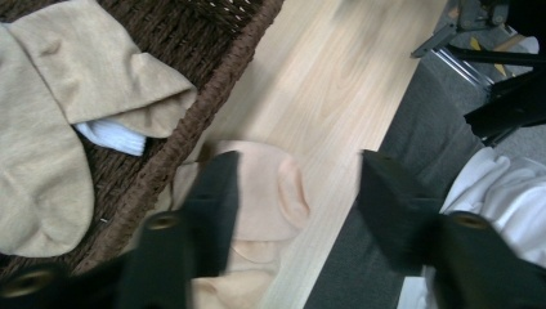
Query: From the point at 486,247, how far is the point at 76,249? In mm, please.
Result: 236 millimetres
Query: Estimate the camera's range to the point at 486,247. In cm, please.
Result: 5.9 centimetres
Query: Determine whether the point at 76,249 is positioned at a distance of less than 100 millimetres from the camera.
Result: no
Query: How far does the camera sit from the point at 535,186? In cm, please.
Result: 31.7 centimetres
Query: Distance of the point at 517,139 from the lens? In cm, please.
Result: 126.7 centimetres
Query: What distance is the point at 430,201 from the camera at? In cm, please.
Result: 7.2 centimetres
